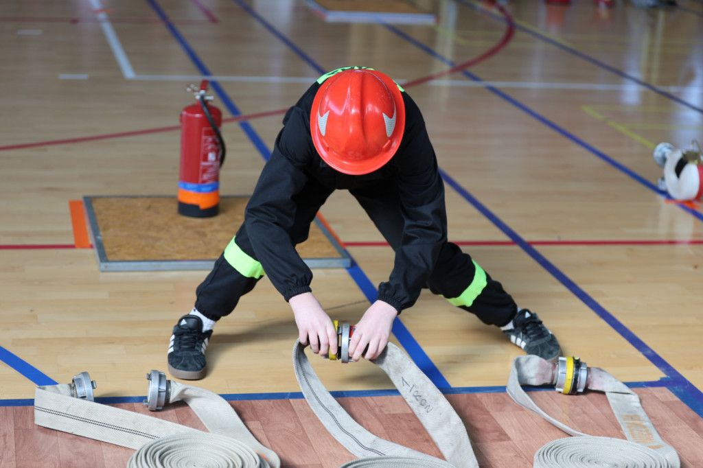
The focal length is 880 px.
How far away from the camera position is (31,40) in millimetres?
8984

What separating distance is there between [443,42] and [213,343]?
300 inches

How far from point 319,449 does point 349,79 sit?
1.21 metres

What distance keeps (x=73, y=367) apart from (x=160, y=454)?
0.85m

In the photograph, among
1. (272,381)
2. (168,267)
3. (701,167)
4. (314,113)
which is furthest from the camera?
(701,167)

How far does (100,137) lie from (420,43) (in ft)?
16.7

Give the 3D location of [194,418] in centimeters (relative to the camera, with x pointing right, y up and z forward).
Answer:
(-53, -63, 299)

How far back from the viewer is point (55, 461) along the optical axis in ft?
8.91

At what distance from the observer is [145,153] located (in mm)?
5902

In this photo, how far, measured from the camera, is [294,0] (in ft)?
42.1

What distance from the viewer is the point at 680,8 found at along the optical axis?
14.5 metres

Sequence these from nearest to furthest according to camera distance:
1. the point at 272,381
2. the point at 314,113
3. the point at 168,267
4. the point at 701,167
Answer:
the point at 314,113 < the point at 272,381 < the point at 168,267 < the point at 701,167

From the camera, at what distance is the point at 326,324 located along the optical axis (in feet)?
8.94

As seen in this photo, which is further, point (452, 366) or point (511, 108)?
point (511, 108)

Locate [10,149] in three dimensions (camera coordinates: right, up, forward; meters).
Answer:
(-2.23, 0.55, 5.74)

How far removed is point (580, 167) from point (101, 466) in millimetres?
4451

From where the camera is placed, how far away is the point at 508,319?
142 inches

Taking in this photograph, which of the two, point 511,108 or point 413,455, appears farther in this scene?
point 511,108

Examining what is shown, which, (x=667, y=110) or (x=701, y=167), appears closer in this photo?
(x=701, y=167)

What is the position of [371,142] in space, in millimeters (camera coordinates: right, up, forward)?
(60, 283, 2713)

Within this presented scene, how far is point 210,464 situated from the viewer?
103 inches

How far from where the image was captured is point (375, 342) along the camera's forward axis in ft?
9.11

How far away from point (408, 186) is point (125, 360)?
1.31 meters
